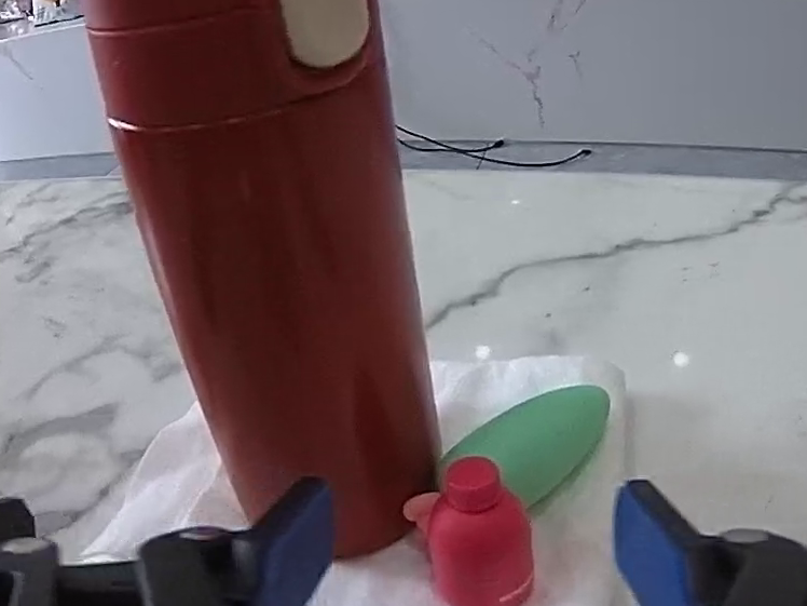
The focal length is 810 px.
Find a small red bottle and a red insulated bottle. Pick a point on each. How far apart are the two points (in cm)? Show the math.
Small red bottle: at (476, 527), depth ≈ 19.0 cm
Red insulated bottle: at (230, 0), depth ≈ 13.4 cm
Offset in the image plane ≈ 11.7 cm
Depth offset = 19.0 − 13.4 = 5.6 cm
Distance = √(offset in the image plane² + depth offset²) = √(11.7² + 5.6²) = 13.0 cm
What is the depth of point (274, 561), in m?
0.096
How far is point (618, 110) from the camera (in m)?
1.401
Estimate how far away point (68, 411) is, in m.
0.295
